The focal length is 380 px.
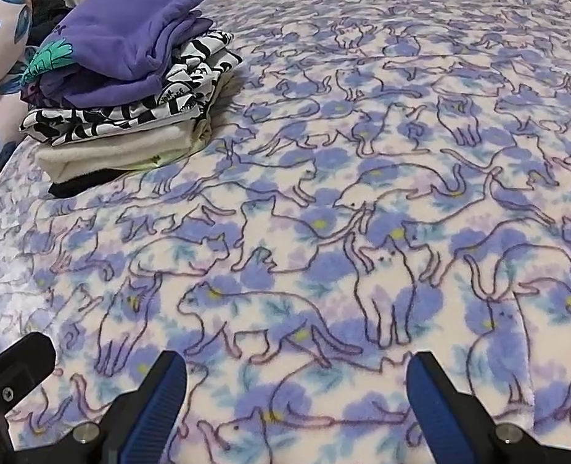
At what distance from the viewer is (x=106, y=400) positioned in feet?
0.885

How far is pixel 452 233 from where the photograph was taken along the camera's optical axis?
31.7 cm

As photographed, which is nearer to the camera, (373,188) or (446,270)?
(446,270)

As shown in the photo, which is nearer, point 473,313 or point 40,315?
point 473,313

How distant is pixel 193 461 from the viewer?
0.714ft

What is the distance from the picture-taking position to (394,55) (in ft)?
1.835

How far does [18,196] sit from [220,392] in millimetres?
574

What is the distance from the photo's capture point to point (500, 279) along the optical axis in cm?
27.4

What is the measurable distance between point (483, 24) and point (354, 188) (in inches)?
21.10

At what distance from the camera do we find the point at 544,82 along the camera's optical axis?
17.57 inches

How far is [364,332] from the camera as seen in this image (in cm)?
27.2

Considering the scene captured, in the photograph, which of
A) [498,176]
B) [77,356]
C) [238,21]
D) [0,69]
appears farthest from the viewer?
[238,21]

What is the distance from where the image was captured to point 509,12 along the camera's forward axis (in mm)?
632

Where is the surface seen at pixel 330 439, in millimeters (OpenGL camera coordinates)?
(28, -133, -216)

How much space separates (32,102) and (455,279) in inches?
22.18

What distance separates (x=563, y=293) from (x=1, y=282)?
0.651m

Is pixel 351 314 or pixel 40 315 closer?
pixel 351 314

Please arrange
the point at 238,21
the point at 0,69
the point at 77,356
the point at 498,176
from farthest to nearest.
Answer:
the point at 238,21, the point at 0,69, the point at 498,176, the point at 77,356

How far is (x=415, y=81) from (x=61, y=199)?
0.566 metres

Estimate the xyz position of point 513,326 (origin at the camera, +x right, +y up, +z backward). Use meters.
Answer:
(0.175, -0.070, -0.243)

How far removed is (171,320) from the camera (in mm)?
316

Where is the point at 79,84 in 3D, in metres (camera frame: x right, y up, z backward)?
(-0.275, 0.200, -0.423)

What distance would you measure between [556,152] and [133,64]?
1.716 ft
